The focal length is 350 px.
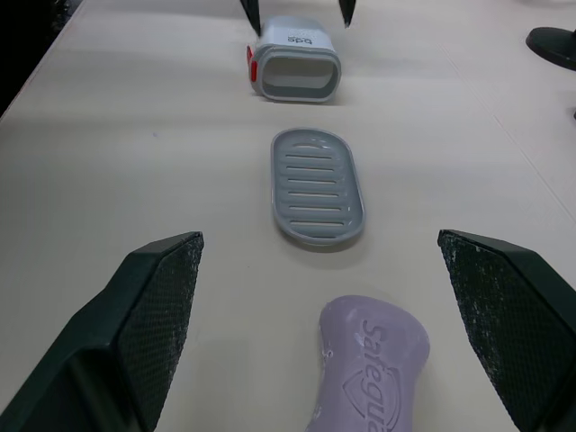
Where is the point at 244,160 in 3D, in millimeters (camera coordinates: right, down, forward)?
(-31, -38, 239)

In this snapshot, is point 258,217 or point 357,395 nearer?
point 357,395

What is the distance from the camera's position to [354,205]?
0.210 m

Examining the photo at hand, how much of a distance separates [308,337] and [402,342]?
43 mm

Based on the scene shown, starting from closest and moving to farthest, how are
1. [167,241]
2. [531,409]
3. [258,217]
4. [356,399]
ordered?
1. [531,409]
2. [167,241]
3. [356,399]
4. [258,217]

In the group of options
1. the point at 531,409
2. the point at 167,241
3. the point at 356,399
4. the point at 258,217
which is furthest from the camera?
the point at 258,217

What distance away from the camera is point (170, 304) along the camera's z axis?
7.7cm

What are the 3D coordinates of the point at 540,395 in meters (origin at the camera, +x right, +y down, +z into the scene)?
(0.045, 0.032, 0.063)

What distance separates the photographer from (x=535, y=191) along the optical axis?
9.95 inches

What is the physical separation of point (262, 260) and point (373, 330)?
70 mm

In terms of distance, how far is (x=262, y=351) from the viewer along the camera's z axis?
0.153m

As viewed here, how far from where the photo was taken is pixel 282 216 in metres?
0.199

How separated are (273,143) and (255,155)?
1.6 centimetres

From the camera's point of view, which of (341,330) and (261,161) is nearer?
(341,330)

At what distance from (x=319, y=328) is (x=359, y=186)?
0.094 m

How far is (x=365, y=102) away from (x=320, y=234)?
0.515ft

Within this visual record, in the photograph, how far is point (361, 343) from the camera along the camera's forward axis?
0.456 ft

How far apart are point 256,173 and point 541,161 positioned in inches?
8.96

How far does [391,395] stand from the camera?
0.128m

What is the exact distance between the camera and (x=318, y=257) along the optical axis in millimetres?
194

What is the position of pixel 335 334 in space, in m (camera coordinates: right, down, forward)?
(0.019, 0.048, 0.144)

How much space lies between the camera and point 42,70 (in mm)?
282

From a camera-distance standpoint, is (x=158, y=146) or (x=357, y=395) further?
(x=158, y=146)
